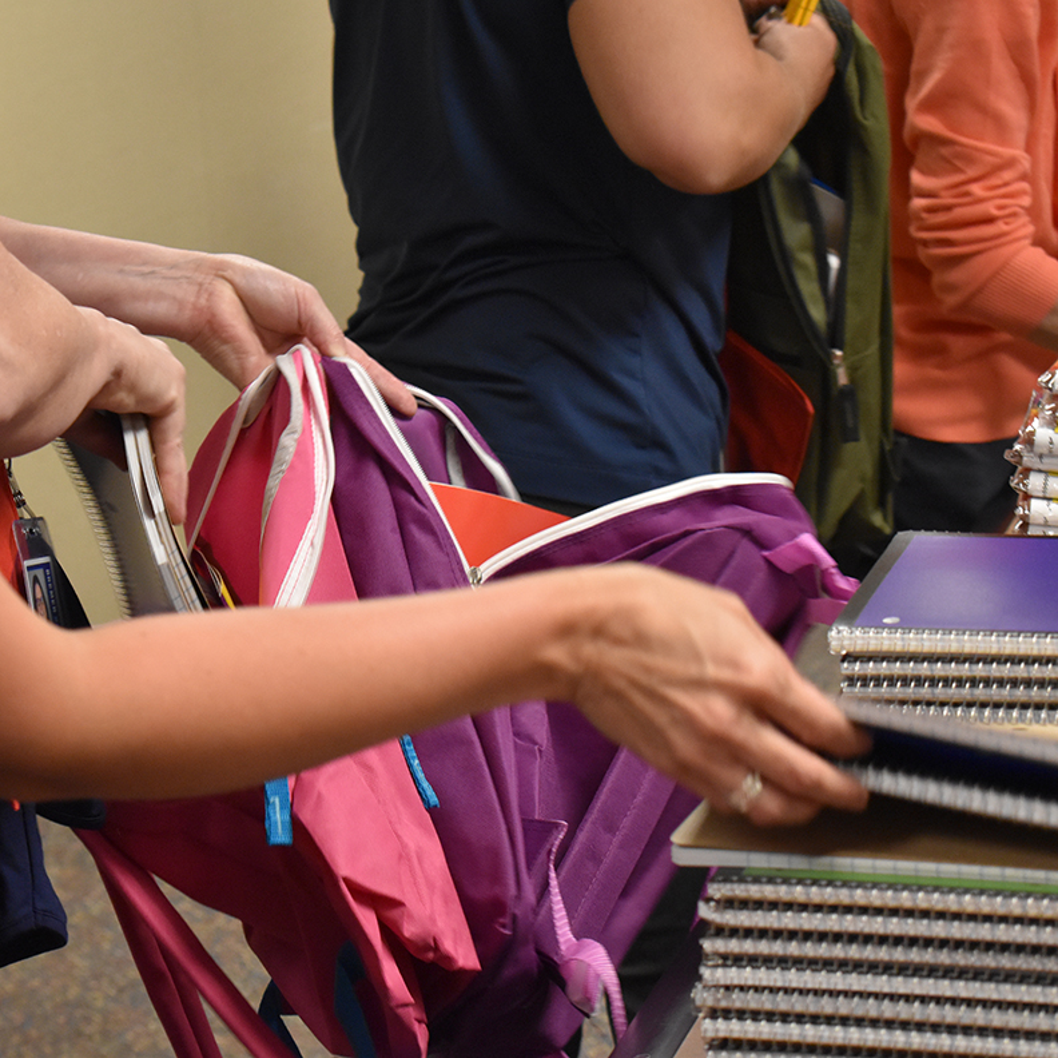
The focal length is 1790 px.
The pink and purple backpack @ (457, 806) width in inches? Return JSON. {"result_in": 13.1}
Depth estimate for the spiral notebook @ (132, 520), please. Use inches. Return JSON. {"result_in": 47.6}
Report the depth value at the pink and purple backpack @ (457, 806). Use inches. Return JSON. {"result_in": 47.2}
